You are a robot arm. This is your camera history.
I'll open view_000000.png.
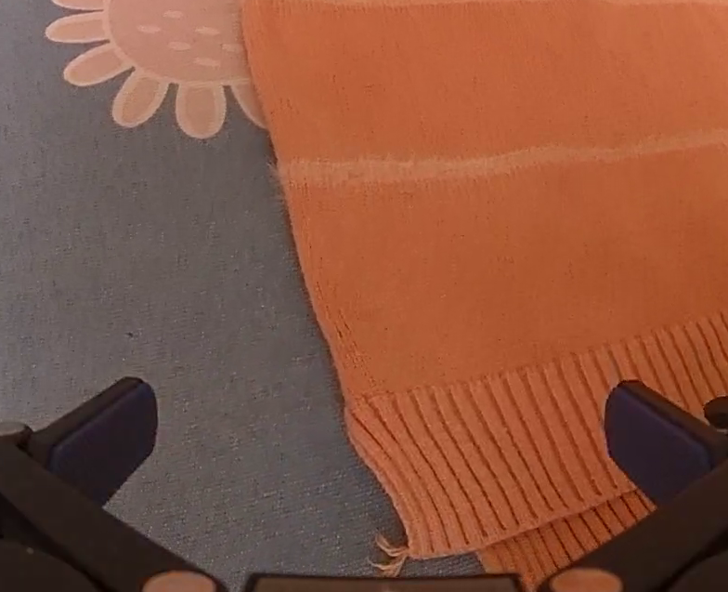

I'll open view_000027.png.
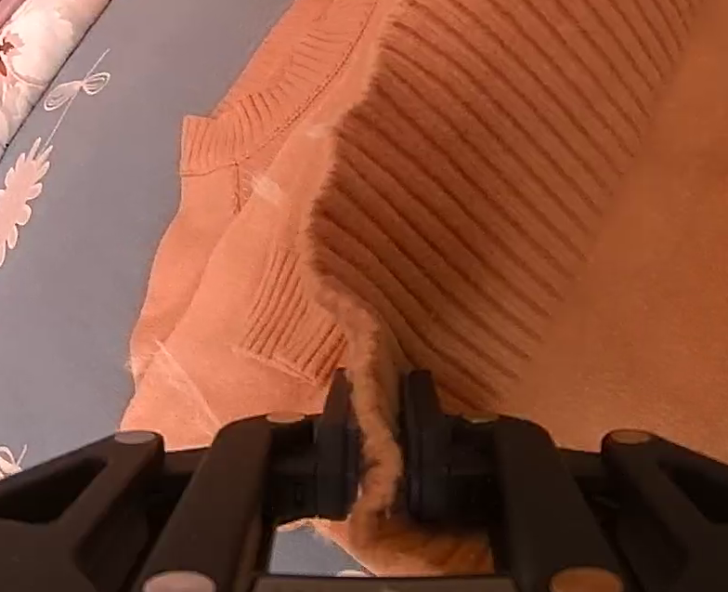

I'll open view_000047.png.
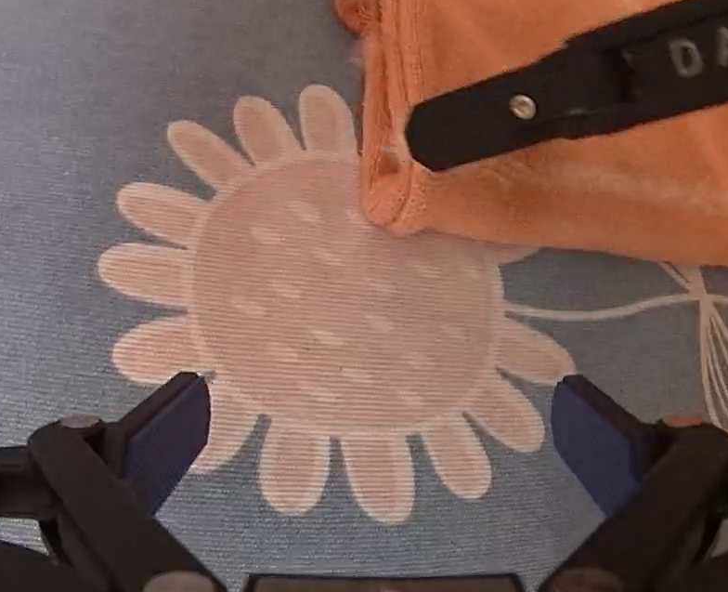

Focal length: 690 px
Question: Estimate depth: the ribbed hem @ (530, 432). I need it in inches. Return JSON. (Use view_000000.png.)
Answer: {"answer_in": 8.7}

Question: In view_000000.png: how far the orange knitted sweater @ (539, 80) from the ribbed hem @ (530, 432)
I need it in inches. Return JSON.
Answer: {"answer_in": 5.9}

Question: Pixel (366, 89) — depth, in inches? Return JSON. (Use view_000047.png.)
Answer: {"answer_in": 9.0}

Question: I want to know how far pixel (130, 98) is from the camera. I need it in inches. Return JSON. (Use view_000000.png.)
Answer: {"answer_in": 9.8}

